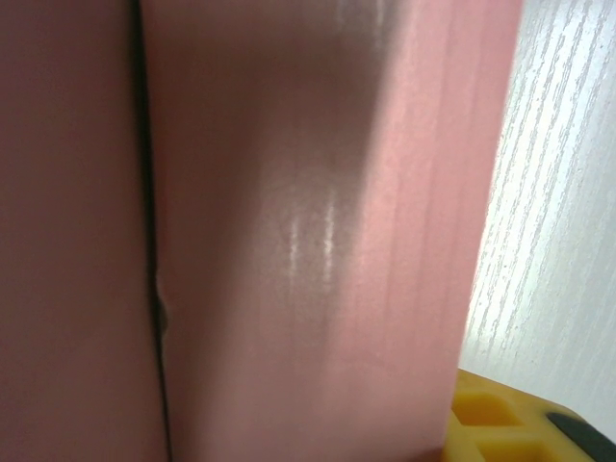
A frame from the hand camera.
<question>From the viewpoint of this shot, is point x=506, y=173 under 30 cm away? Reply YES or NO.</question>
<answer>YES</answer>
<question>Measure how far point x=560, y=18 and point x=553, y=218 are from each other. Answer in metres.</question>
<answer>0.070 m</answer>
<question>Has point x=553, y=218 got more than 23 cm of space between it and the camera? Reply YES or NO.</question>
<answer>NO</answer>
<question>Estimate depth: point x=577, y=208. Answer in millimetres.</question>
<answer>142 mm</answer>
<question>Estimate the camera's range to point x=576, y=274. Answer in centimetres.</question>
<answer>14.9 cm</answer>
